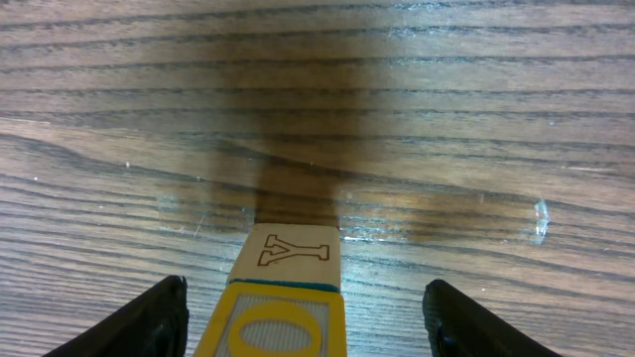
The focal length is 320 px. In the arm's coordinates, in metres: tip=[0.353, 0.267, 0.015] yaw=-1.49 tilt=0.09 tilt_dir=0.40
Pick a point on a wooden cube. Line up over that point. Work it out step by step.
Wooden cube: at (290, 253)
Spot straight below the gripper: (316, 255)
Offset right in the picture ≈ -0.007 m
Offset up in the picture ≈ 0.012 m
Picture right, in the arm's axes = (cos(yaw), sin(yaw)) = (cos(-1.49), sin(-1.49)) = (0.081, -0.997)
Picture up, in the arm's axes = (-sin(yaw), cos(yaw)) = (0.997, 0.081)
Move = offset right * picture right + offset up * picture up = -0.007 * (0.081, -0.997) + 0.012 * (0.997, 0.081) = (0.011, 0.008) m
New position = tip + move = (0.353, 0.267) + (0.011, 0.008) = (0.364, 0.275) m
Length of the move = sqrt(0.011^2 + 0.008^2) = 0.014 m
Lined up already (within 0.02 m)? 0.014 < 0.02, so yes
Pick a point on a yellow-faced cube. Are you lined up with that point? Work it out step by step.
Yellow-faced cube: at (272, 320)
Spot straight below the gripper: (316, 255)
Offset right in the picture ≈ -0.008 m
Offset up in the picture ≈ 0.011 m (measured parallel to the ground, though from here the point appears below the landing spot)
Picture right, in the arm's axes = (cos(yaw), sin(yaw)) = (cos(-1.49), sin(-1.49)) = (0.081, -0.997)
Picture up, in the arm's axes = (-sin(yaw), cos(yaw)) = (0.997, 0.081)
Move = offset right * picture right + offset up * picture up = -0.008 * (0.081, -0.997) + 0.011 * (0.997, 0.081) = (0.010, 0.009) m
New position = tip + move = (0.353, 0.267) + (0.010, 0.009) = (0.363, 0.276) m
Length of the move = sqrt(0.010^2 + 0.009^2) = 0.013 m
Lined up (within 0.02 m)? 0.013 < 0.02, so yes
